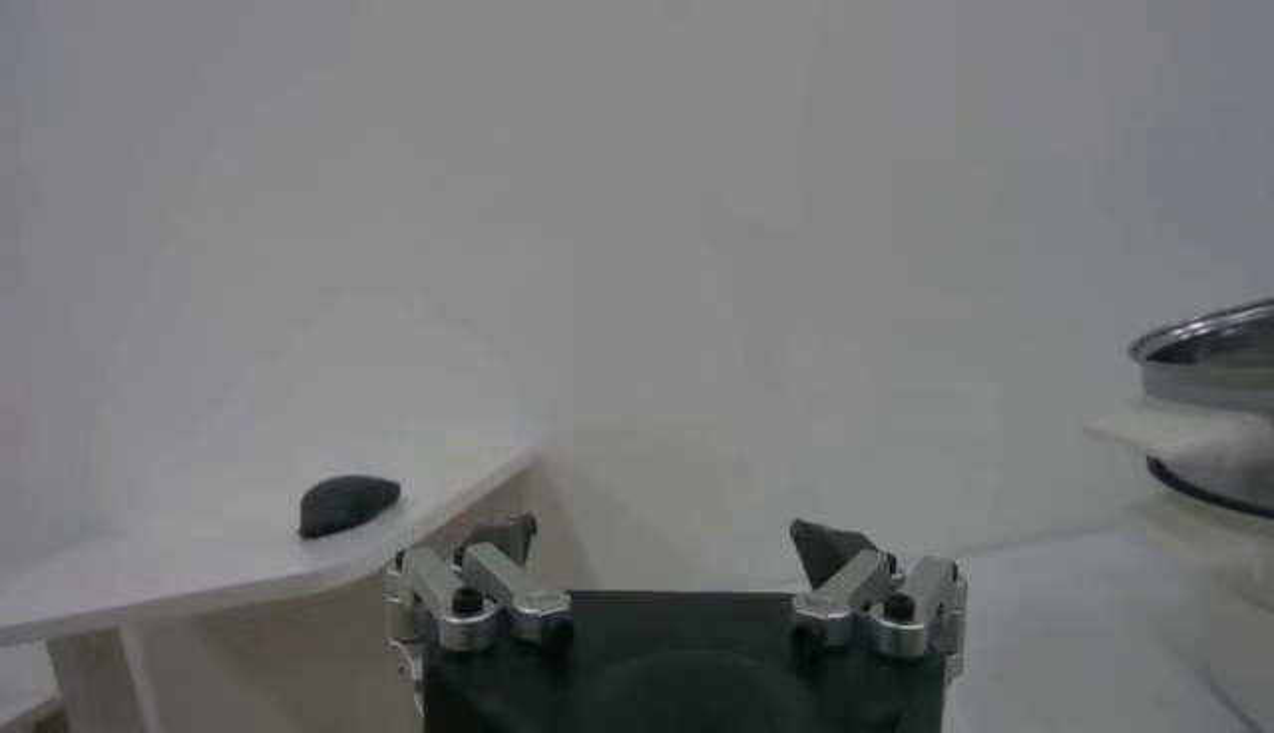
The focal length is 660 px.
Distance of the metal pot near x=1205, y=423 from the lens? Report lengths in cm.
About 32.1 centimeters

